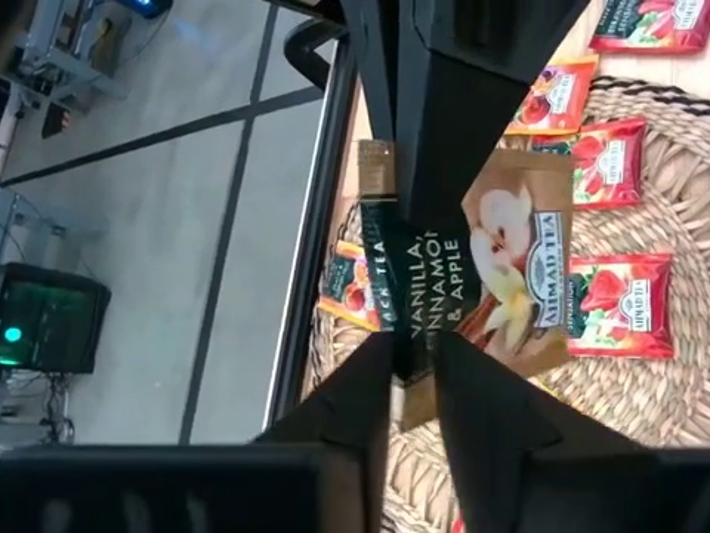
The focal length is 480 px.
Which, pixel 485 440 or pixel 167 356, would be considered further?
pixel 167 356

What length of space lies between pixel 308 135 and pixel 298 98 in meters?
0.224

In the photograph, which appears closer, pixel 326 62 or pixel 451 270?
pixel 451 270

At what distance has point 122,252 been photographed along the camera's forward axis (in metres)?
2.683

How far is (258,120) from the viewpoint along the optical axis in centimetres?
219.7

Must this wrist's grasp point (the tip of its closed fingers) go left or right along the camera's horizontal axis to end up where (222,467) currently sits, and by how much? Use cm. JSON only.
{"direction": "left", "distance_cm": 2.3}

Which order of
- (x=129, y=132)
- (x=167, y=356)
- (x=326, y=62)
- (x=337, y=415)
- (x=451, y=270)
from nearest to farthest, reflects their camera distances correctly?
(x=337, y=415)
(x=451, y=270)
(x=326, y=62)
(x=167, y=356)
(x=129, y=132)

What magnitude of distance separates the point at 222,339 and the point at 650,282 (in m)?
1.838

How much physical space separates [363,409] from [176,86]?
10.168 feet

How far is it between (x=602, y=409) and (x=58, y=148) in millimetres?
4380

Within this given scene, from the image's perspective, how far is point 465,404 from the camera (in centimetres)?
7.8

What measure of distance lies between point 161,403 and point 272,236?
2.945 feet

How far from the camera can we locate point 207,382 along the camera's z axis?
1.944 m

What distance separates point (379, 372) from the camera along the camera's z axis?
83 millimetres

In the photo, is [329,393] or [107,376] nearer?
[329,393]

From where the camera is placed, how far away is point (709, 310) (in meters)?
0.268

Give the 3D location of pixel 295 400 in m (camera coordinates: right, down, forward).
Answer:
(-0.056, 0.125, 0.449)

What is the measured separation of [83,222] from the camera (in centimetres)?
310.6

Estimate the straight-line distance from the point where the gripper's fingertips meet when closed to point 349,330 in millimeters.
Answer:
322

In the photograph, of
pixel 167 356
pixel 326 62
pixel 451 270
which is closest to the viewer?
pixel 451 270

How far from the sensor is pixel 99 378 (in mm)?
2482

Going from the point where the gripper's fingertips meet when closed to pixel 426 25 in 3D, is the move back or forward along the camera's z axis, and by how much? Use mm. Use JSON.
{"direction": "back", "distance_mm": 19}

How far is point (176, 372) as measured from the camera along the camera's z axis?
2.091 meters

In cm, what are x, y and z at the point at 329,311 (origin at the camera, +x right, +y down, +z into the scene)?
(-2.4, 4.2, 44.6)

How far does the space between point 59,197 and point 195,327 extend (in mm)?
2130

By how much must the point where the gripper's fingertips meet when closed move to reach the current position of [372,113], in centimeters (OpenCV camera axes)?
(-1.0, -5.7, 0.6)

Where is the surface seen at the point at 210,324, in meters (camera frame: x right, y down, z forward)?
(-0.602, 0.246, 2.025)
